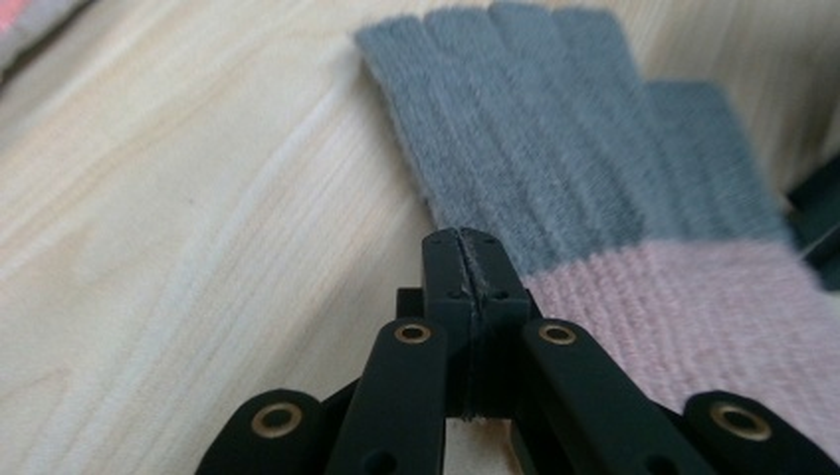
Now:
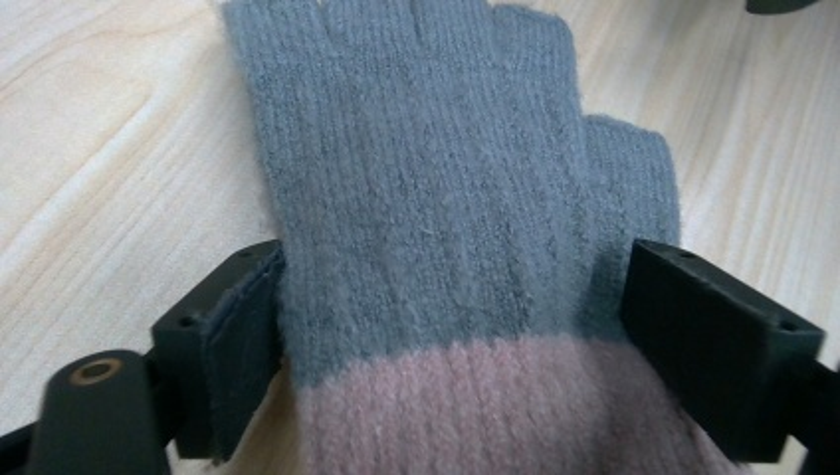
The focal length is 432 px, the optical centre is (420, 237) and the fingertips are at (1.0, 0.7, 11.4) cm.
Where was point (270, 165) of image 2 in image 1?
[418, 149]
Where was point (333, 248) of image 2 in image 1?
[488, 204]
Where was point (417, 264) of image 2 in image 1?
[552, 206]
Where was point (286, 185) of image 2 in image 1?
[433, 162]
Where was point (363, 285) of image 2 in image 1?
[518, 226]
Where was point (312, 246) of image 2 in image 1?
[466, 204]
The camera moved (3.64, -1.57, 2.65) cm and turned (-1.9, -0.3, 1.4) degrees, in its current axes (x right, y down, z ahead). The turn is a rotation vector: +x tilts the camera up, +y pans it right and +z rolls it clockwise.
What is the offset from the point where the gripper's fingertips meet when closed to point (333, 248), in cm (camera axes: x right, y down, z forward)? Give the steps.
Match in image 1: (488, 204)
Lens distortion: small
Corrected for the turn = (488, 204) rotated by (1.9, 0.3, -1.4) degrees = (490, 188)
Disparity in x = 490 − 333 = 157 px
Pixels from centre = 490 − 420 = 70 px
Depth = (focal length × move right − pixels from centre × move ahead) / disparity = (432 × 3.64 − 70 × 2.65) / 157 = (1572.48 − 185.5) / 157 = 1386.98 / 157 = 8.8 cm
Right of the camera = (x − centre x) × depth / focal length = (333 − 420) × 8.8 / 432 = -1.8 cm
Down from the camera = (y − centre y) × depth / focal length = (248 − 237) × 8.8 / 432 = 0.2 cm
From the fingertips = (right, down, depth) − fingertips = (-1.8, 0.2, 8.8) − (1.0, 0.7, 11.4) = (-2.8, -0.5, -2.6) cm
Between the fingers? maybe
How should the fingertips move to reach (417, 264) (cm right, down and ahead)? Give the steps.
Match in image 1: (552, 206)
Lens distortion: small
Corrected for the turn = (552, 206) rotated by (1.9, 0.3, -1.4) degrees = (554, 188)
Disparity in x = 554 − 417 = 137 px
Pixels from centre = 554 − 420 = 134 px
Depth = (focal length × move right − pixels from centre × move ahead) / disparity = (432 × 3.64 − 134 × 2.65) / 137 = (1572.48 − 355.1) / 137 = 1217.38 / 137 = 8.9 cm
Right of the camera = (x − centre x) × depth / focal length = (417 − 420) × 8.9 / 432 = -0.1 cm
Down from the camera = (y − centre y) × depth / focal length = (264 − 237) × 8.9 / 432 = 0.6 cm
From the fingertips = (right, down, depth) − fingertips = (-0.1, 0.6, 8.9) − (1.0, 0.7, 11.4) = (-1.1, -0.1, -2.5) cm
Between the fingers? yes
